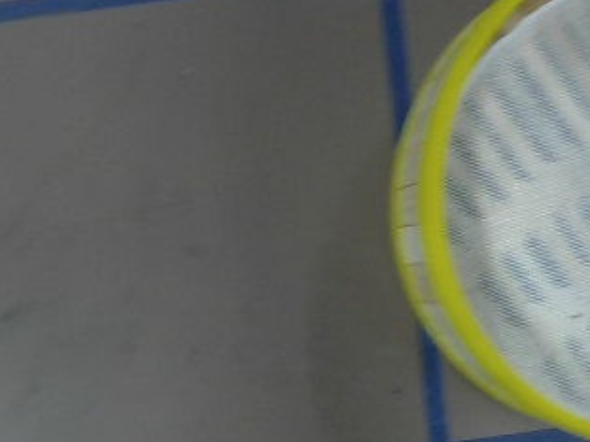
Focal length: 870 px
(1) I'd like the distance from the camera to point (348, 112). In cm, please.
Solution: 43.1
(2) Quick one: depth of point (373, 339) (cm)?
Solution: 42.8
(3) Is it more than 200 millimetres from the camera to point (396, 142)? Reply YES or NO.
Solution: YES
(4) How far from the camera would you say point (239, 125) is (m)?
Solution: 0.426
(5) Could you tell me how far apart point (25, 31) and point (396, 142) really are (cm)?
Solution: 18.5
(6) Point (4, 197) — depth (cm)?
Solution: 41.8
